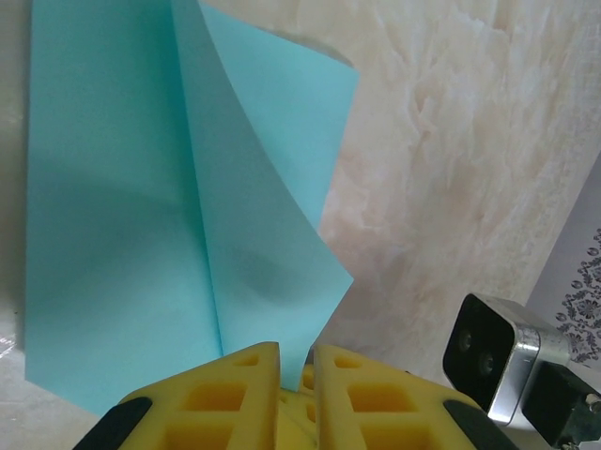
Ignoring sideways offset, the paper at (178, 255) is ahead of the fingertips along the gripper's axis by 2.7 centimetres.
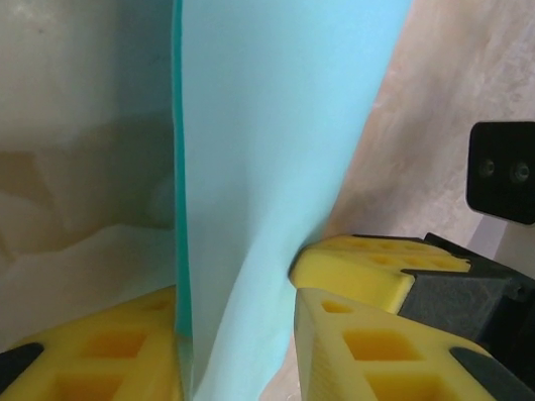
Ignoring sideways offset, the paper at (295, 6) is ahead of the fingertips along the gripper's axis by 2.6 centimetres.
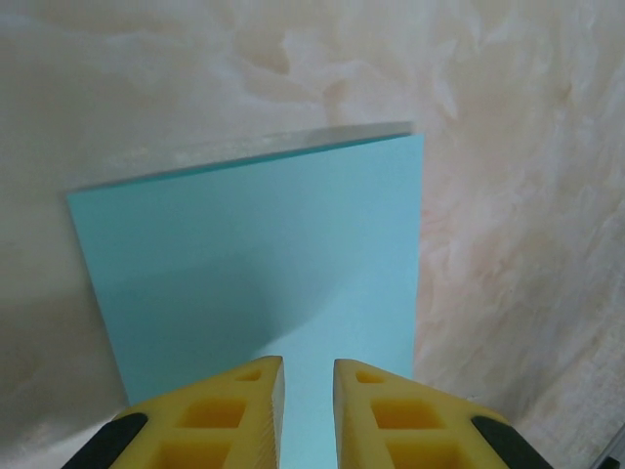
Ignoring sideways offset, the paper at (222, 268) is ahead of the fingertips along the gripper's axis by 1.4 centimetres.
